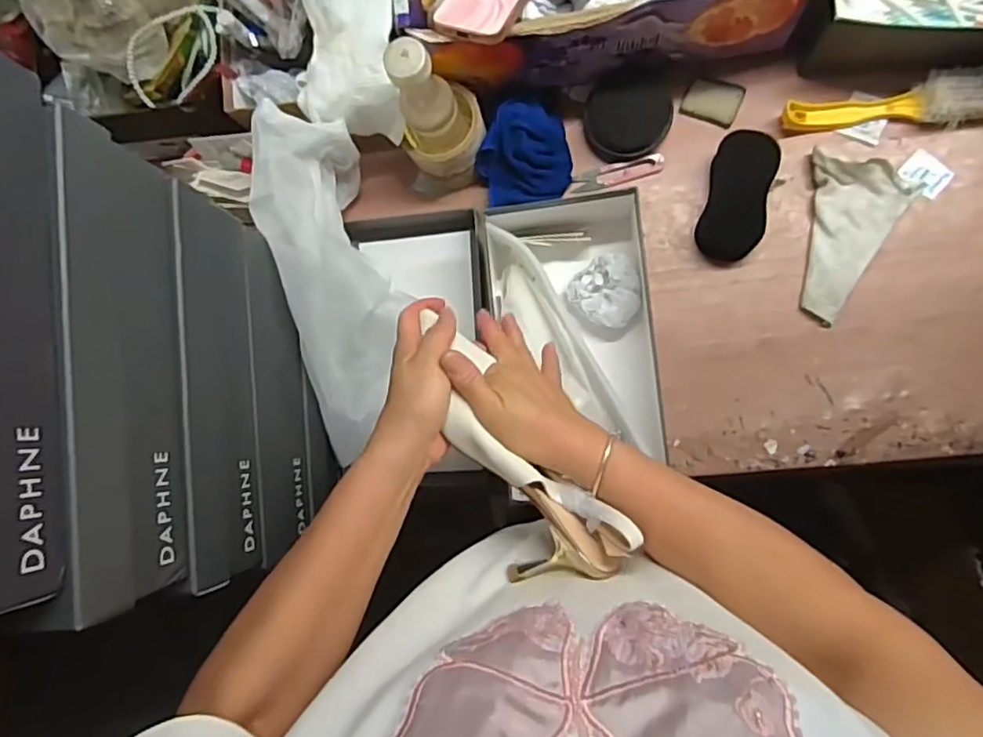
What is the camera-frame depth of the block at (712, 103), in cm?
67.1
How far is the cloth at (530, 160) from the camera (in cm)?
66.7
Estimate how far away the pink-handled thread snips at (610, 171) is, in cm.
68.6
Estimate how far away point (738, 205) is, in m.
0.631
